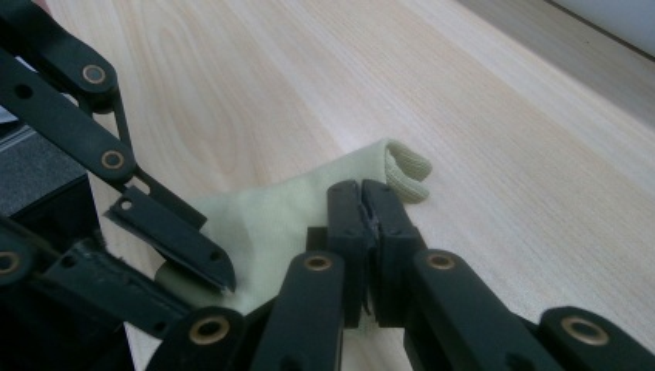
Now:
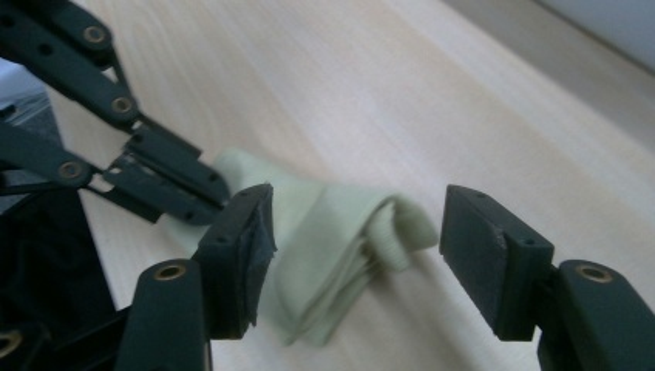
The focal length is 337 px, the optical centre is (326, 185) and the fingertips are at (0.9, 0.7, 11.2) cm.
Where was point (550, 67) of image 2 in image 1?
[598, 82]
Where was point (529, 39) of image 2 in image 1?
[572, 54]
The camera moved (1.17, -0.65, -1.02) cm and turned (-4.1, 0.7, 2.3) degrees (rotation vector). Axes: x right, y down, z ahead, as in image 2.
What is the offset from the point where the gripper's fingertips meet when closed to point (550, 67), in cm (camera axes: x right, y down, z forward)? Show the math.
In image 1: (598, 82)
Lens distortion: small
With the camera's turn undone = (598, 82) rotated by (4.1, -0.7, -2.3) degrees = (593, 45)
Shift in x = 593 - 550 = 43 px
Pixels from centre = 593 - 326 = 267 px
Depth = (focal length × move right - pixels from centre × move ahead) / shift = (337 × 1.17 - 267 × (-1.02)) / 43 = (394.29 - (-272.34)) / 43 = 666.63 / 43 = 15.5 cm
Right of the camera = (x - centre x) × depth / focal length = (550 - 326) × 15.5 / 337 = 10.3 cm
Down from the camera = (y - centre y) × depth / focal length = (67 - 185) × 15.5 / 337 = -5.4 cm
Offset = (right, down, depth) - fingertips = (10.3, -5.4, 15.5) - (0.9, 0.7, 11.2) = (9.4, -6.1, 4.3) cm
If I closed now, would that point be between the fingertips? no
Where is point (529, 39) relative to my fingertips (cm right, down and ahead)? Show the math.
In image 1: (572, 54)
Lens distortion: small
With the camera's turn undone = (572, 54) rotated by (4.1, -0.7, -2.3) degrees = (567, 17)
Shift in x = 567 - 529 = 38 px
Pixels from centre = 567 - 326 = 241 px
Depth = (focal length × move right - pixels from centre × move ahead) / shift = (337 × 1.17 - 241 × (-1.02)) / 38 = (394.29 - (-245.82)) / 38 = 640.11 / 38 = 16.8 cm
Right of the camera = (x - centre x) × depth / focal length = (529 - 326) × 16.8 / 337 = 10.1 cm
Down from the camera = (y - centre y) × depth / focal length = (39 - 185) × 16.8 / 337 = -7.3 cm
Offset = (right, down, depth) - fingertips = (10.1, -7.3, 16.8) - (0.9, 0.7, 11.2) = (9.2, -8.0, 5.6) cm
If I closed now, would that point be between the fingertips? no
